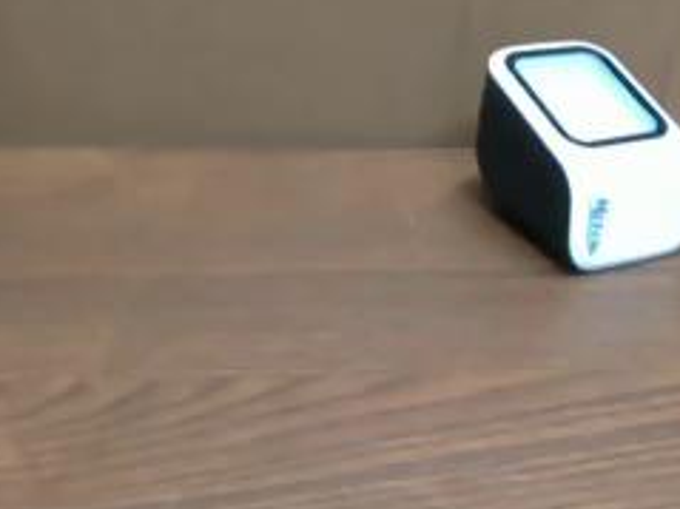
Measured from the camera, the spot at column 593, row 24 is 612 mm away.
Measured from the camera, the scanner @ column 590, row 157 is 479 mm away.
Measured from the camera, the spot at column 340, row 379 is 404 mm away.
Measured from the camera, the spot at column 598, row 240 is 489 mm away.
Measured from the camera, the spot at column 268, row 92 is 618 mm away.
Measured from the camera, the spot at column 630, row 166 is 484 mm away.
